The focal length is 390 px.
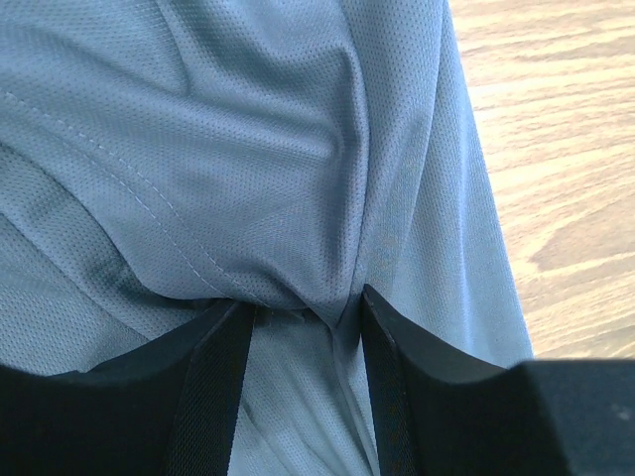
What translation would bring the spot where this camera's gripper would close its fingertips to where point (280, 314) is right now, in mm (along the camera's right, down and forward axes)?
(-10, 12, 14)

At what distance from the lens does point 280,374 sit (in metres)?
0.166

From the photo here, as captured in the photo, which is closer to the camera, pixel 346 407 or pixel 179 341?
pixel 179 341

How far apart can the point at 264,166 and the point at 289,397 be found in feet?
0.328

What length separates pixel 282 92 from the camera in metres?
0.132

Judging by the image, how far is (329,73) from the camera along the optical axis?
13.1 cm

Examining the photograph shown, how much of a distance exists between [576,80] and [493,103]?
0.161 feet

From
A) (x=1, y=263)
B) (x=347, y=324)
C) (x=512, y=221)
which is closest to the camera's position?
(x=1, y=263)

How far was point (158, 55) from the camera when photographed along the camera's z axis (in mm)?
119

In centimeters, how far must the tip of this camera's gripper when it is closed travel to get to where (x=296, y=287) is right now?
0.4

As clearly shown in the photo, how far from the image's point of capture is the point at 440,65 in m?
0.150

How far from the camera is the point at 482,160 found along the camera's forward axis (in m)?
0.170

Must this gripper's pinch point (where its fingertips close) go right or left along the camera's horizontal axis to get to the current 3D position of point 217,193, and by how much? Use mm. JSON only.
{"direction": "left", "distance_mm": 29}

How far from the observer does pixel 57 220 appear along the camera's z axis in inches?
4.83

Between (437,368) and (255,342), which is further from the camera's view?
(255,342)

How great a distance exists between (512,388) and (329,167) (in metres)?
0.117

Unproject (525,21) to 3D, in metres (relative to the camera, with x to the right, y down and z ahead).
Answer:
(0.088, -0.095, 0.165)

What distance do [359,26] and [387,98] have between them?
0.025 meters

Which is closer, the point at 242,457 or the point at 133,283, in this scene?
the point at 133,283

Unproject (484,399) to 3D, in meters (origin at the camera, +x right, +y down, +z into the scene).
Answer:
(0.018, 0.017, 0.042)

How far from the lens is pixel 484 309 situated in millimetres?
196

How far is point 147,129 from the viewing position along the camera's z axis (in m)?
0.122

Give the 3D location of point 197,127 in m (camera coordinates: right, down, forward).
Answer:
(-0.039, -0.037, 0.124)

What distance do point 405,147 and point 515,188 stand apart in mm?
73

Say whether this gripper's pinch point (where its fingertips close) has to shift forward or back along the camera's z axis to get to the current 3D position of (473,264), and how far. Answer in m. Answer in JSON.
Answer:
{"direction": "forward", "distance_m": 0.039}

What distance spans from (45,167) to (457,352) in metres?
0.127

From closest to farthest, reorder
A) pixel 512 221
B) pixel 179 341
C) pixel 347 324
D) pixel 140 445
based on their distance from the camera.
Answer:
pixel 140 445 → pixel 179 341 → pixel 347 324 → pixel 512 221
